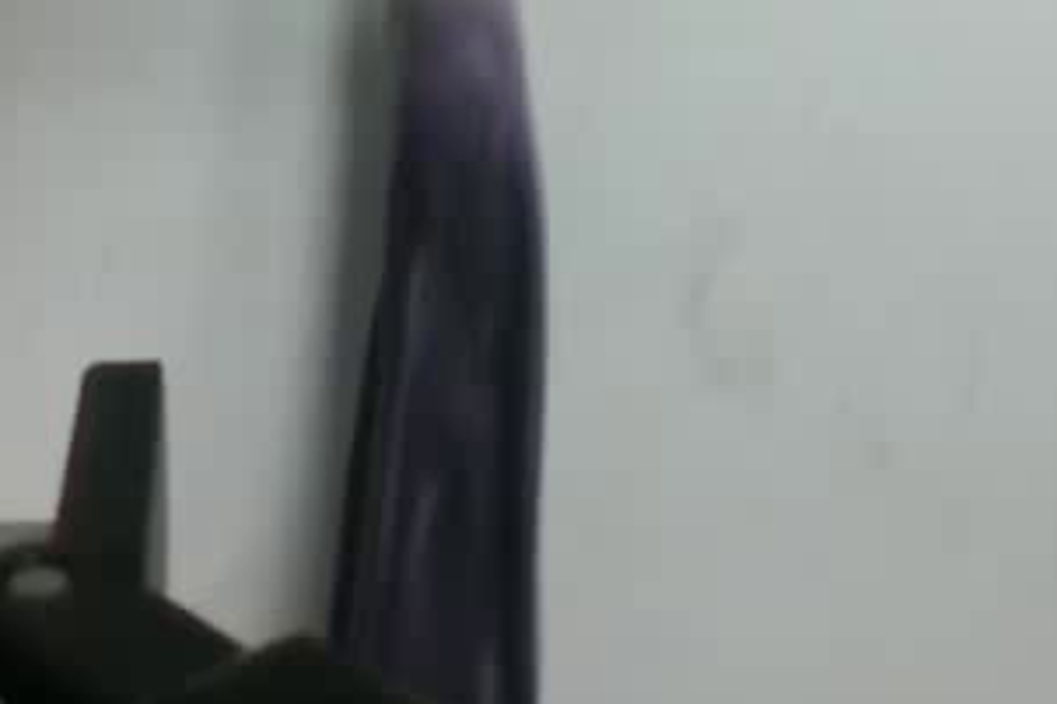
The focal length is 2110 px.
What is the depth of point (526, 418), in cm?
37.1
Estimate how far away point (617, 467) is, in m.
0.384
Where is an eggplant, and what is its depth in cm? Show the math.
Location: (446, 467)
Edge pixels: (376, 299), (544, 302)
Size in pixels = √((544 - 376)² + (302 - 299)²) = 168 px
Real size ≈ 3.0 cm
Depth = focal length × real size / size in pixels = 2110 × 3.0 / 168 = 37.7 cm
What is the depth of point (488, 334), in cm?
36.9
